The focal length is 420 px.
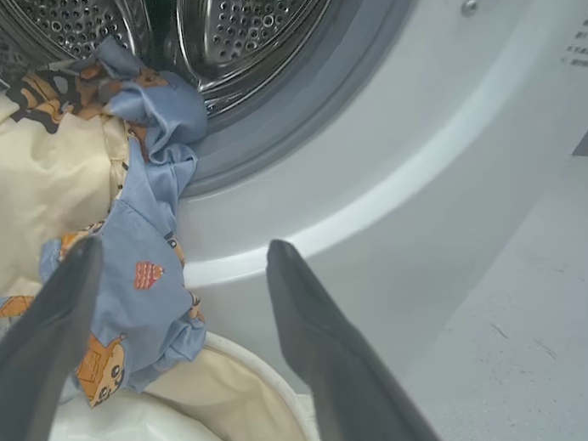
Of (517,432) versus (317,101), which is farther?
(517,432)

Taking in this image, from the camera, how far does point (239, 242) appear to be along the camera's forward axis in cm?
33.1

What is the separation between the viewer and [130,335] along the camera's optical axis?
0.28 m

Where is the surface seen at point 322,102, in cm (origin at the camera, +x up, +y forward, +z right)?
(7.1, 25.9, 1.6)

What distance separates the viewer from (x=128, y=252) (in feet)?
0.83

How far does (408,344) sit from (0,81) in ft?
1.41

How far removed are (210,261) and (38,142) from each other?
16.1cm

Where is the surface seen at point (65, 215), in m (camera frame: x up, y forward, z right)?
(0.002, 0.239, -0.143)

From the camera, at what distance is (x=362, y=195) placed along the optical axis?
314mm

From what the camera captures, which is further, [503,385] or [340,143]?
[503,385]

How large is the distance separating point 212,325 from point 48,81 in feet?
0.81

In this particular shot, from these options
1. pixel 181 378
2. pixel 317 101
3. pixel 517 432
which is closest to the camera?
pixel 317 101

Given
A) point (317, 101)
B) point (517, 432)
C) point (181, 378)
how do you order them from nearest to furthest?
point (317, 101), point (181, 378), point (517, 432)

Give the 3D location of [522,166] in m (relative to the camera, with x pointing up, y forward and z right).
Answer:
(0.035, 0.299, 0.141)

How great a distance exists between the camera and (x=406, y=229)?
32.1 cm

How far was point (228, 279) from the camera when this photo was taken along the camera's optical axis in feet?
1.09

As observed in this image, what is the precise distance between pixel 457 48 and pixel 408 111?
43 millimetres

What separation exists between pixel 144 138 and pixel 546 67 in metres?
0.24

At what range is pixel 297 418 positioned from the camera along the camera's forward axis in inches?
11.84

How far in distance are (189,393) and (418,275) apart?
222 mm

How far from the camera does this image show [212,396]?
0.37 metres

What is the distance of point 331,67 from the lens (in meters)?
0.24

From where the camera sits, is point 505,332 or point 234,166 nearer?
point 234,166
